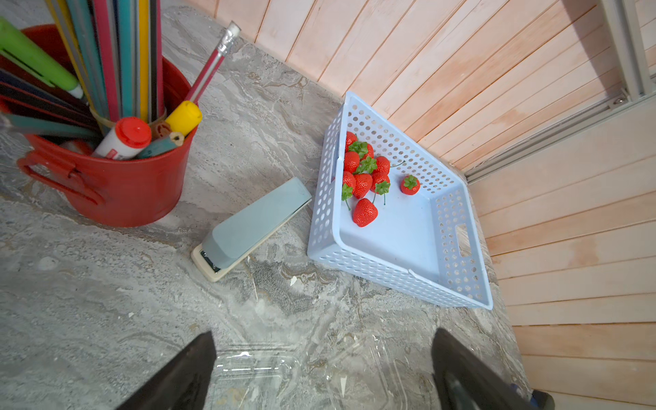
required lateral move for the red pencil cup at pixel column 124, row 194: left
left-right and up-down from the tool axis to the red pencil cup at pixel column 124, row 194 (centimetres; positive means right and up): (-14.2, 2.3)
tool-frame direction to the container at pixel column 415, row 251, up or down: down
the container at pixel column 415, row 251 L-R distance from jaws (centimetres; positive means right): 18.2
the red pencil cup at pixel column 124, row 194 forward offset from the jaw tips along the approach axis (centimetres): 9.0
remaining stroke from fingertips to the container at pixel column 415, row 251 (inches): 11.9
